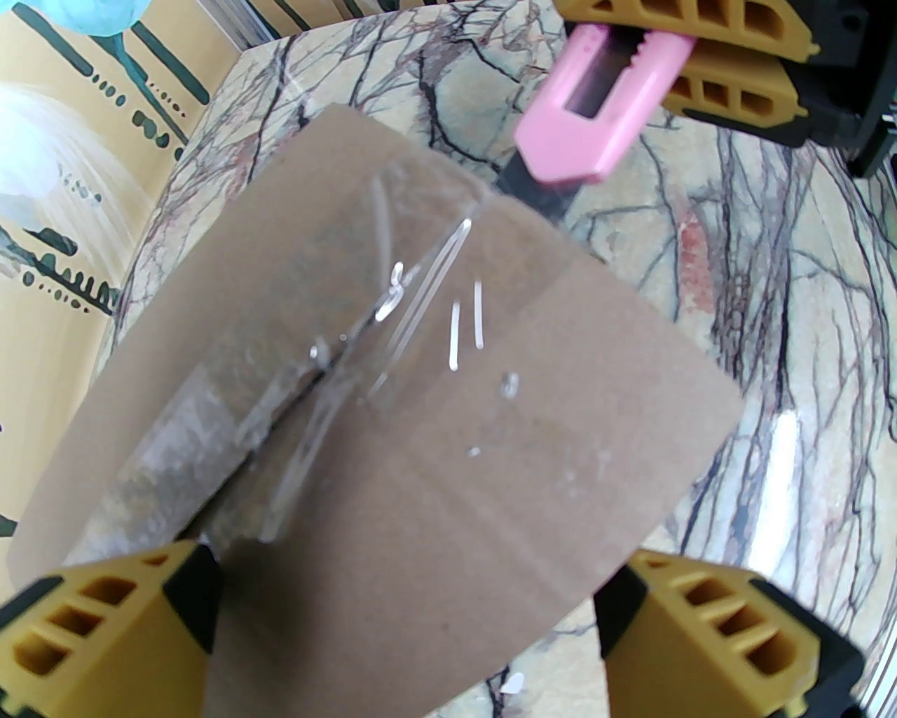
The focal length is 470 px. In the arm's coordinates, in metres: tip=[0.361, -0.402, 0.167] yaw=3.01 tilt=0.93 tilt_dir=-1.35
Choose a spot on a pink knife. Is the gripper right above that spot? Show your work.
Pink knife: at (596, 106)
Spot straight below the gripper: (382, 560)
Error right in the picture ≈ 0.059 m
Error up in the picture ≈ 0.087 m
Picture right, in the arm's axes = (cos(yaw), sin(yaw)) = (cos(3.01), sin(3.01)) = (-0.991, 0.131)
Picture up, in the arm's axes = (-sin(yaw), cos(yaw)) = (-0.131, -0.991)
Move = error right × picture right + error up × picture up = 0.059 × (-0.991, 0.131) + 0.087 × (-0.131, -0.991) = (-0.070, -0.078) m
Target = tip + move = (0.361, -0.402) + (-0.070, -0.078) = (0.291, -0.480) m
Length of the move = √((-0.070)² + (-0.078)²) = 0.105 m
Lined up (within 0.02 m)? 0.105 ≥ 0.02, so no
